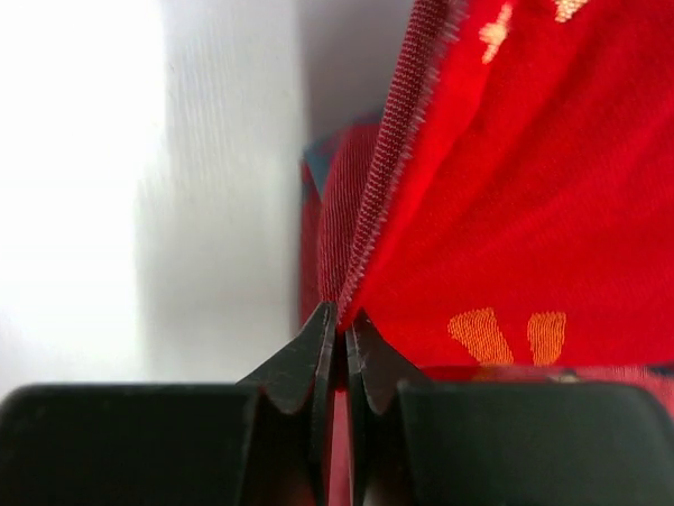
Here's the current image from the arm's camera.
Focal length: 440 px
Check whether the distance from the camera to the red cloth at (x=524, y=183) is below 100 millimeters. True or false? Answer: False.
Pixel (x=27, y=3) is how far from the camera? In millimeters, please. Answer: Approx. 207 millimeters.
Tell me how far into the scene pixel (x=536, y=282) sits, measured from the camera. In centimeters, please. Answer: Approx. 18.3 centimeters.
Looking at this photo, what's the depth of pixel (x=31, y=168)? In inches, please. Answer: Approx. 8.5 inches.
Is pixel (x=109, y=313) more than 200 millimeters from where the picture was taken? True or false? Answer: True.
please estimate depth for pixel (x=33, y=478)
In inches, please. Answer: Approx. 1.1 inches.
